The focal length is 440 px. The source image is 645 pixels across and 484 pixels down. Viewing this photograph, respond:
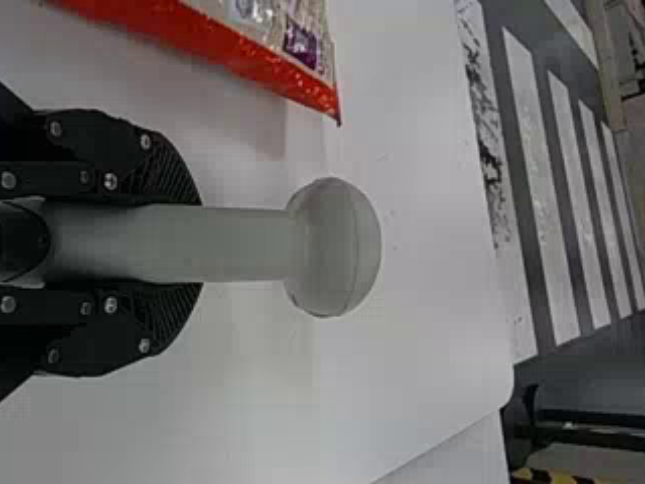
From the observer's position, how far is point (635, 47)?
8.123m

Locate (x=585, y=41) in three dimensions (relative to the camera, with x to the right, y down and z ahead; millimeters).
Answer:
(3203, -2447, 5186)

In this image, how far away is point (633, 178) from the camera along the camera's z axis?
5635 millimetres

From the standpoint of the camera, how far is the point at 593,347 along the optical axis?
3.330 meters

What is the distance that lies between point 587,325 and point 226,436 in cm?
370.9

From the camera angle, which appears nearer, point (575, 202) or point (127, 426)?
point (127, 426)

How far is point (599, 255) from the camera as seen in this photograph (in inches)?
153.61

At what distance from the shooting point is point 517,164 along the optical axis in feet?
9.138

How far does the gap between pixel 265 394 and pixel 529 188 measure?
9.805 feet

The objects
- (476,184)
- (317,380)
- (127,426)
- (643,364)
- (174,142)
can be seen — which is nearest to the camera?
(127,426)

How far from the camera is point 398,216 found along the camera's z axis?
1.360 feet

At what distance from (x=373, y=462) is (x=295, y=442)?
86mm

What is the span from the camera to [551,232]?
305.7 centimetres

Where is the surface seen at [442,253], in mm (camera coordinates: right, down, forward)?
(127, 12, 459)

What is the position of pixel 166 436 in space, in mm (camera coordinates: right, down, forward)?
(-84, 105, 237)

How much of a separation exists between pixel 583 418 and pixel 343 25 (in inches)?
97.89

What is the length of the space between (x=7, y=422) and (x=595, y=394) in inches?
150.55

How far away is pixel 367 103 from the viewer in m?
0.410

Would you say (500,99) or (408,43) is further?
(500,99)

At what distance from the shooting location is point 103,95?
23.9 centimetres

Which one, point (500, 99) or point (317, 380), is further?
point (500, 99)

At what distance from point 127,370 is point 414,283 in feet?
0.873

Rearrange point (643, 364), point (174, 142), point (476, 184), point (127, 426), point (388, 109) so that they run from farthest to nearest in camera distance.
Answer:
point (643, 364) → point (476, 184) → point (388, 109) → point (174, 142) → point (127, 426)
